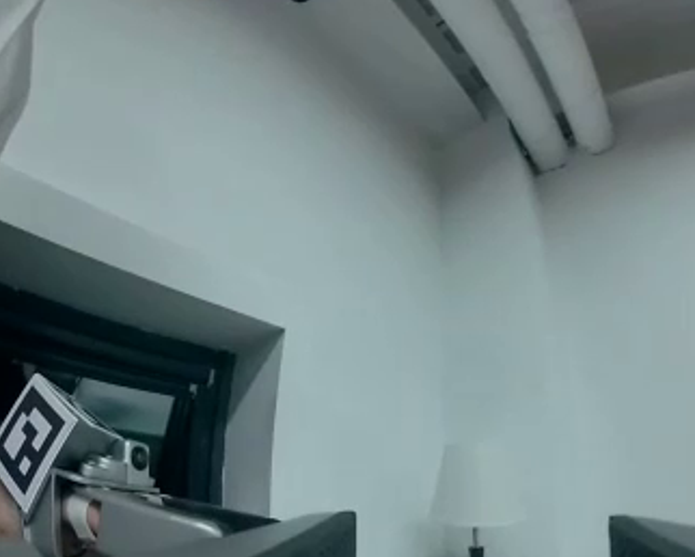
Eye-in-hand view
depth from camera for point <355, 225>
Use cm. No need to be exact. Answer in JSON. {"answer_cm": 107}
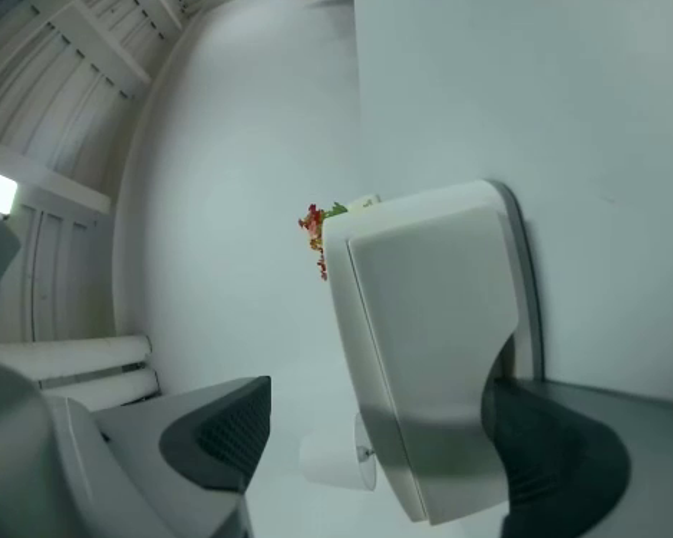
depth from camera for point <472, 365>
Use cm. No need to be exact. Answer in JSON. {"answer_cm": 7}
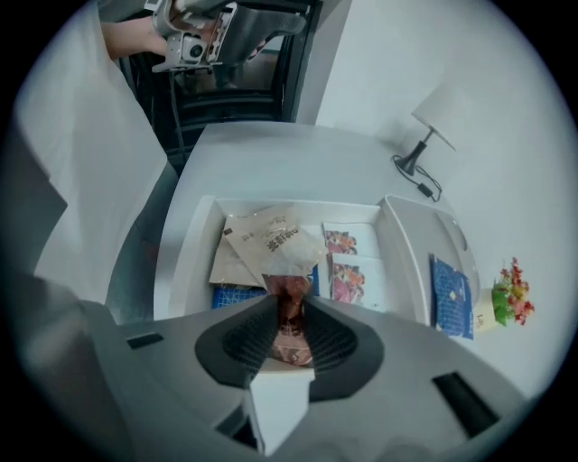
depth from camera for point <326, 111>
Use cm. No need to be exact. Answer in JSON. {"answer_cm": 44}
